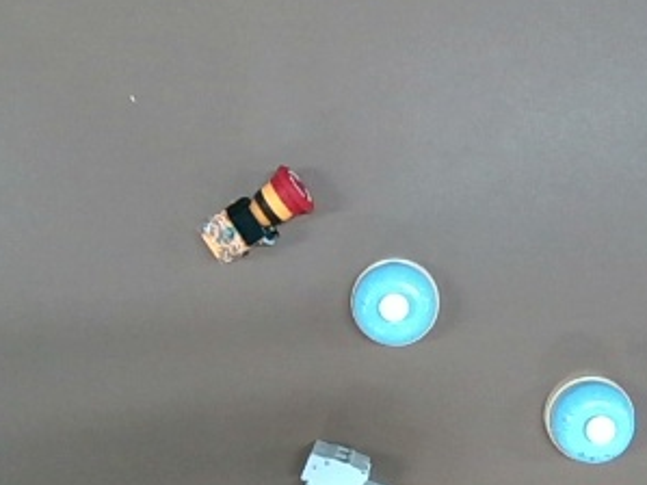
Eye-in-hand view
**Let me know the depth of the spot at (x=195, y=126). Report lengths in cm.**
62.5 centimetres

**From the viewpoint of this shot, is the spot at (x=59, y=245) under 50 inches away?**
Yes

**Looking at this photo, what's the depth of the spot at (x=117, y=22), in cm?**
62.8 centimetres

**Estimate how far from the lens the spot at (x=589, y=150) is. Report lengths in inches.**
23.3 inches

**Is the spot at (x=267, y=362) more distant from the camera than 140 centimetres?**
No

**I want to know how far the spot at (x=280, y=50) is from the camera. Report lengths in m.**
0.615 metres

